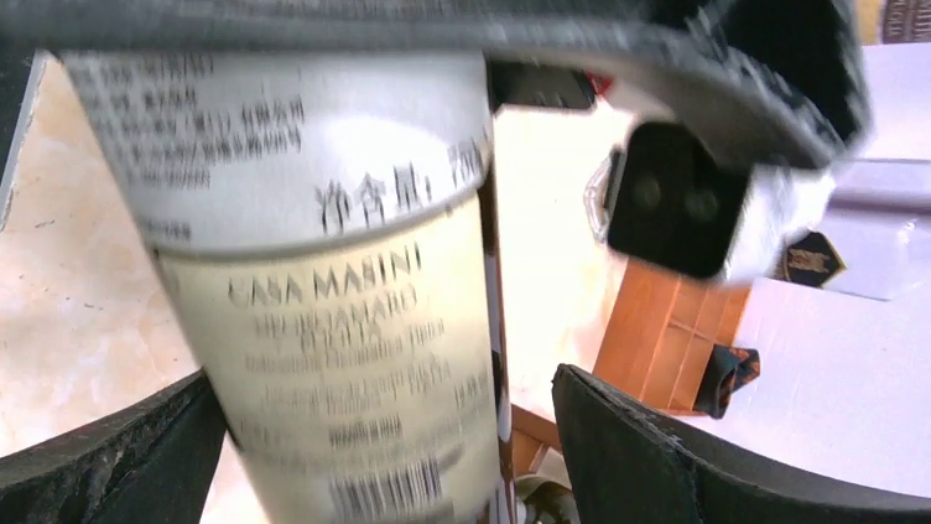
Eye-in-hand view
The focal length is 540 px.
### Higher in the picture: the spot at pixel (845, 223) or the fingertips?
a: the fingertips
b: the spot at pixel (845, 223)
b: the spot at pixel (845, 223)

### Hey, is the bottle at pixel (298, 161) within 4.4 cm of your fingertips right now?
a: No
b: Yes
a: No

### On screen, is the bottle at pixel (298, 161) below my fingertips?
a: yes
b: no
b: no

